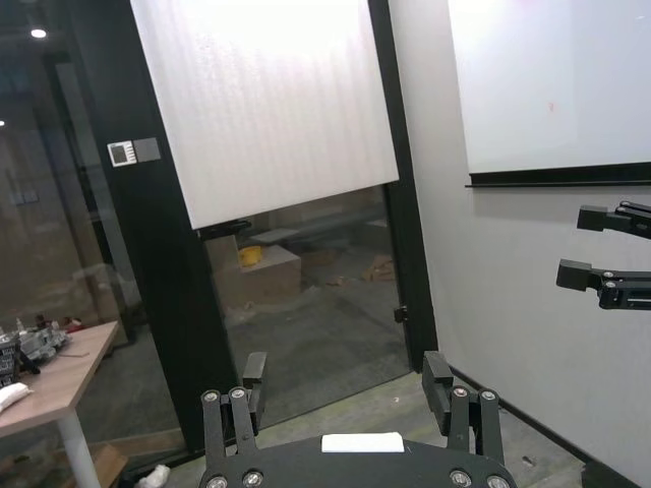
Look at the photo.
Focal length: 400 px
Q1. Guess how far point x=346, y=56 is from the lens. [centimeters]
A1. Close to 173.4 cm.

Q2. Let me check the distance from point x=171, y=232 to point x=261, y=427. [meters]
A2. 1.035 m or so.

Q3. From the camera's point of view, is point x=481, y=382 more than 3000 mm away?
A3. nope

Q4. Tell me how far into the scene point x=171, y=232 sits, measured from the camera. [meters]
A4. 1.649 m.

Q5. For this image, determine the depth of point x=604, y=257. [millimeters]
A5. Looks like 1099 mm.

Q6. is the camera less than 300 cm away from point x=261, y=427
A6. yep

